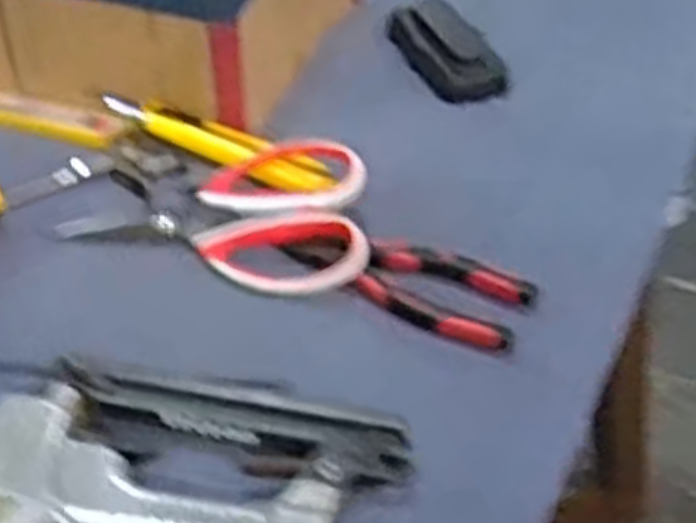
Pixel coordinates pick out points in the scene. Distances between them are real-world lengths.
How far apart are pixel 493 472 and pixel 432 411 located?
0.043 meters

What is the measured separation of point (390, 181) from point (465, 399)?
0.222m

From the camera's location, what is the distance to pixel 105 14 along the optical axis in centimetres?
71.7

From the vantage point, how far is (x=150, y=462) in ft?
1.803

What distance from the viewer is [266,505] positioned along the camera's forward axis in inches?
20.24

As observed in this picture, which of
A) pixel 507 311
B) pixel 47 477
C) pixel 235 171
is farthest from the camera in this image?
pixel 235 171

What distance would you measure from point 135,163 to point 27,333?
0.148m

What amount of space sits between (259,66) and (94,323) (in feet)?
0.855

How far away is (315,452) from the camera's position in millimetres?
553

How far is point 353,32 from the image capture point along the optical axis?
83.3cm

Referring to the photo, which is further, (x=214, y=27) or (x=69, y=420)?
(x=214, y=27)

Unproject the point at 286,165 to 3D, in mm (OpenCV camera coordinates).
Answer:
(-39, -60, 711)

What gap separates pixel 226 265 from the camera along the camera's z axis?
65.9 cm

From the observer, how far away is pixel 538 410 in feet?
1.974

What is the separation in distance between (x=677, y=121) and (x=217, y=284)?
529 millimetres

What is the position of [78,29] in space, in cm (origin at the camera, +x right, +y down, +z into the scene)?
(-17.5, -15.1, 73.1)

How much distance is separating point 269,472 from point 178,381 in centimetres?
7.5

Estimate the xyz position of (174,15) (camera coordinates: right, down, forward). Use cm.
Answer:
(-10.8, -15.2, 70.2)

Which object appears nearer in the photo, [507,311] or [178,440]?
[178,440]

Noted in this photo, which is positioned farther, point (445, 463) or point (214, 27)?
point (214, 27)

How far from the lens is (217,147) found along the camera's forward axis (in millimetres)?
722

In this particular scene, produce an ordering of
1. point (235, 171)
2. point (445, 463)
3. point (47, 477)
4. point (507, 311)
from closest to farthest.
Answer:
point (47, 477), point (445, 463), point (507, 311), point (235, 171)

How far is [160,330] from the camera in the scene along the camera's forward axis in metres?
0.636
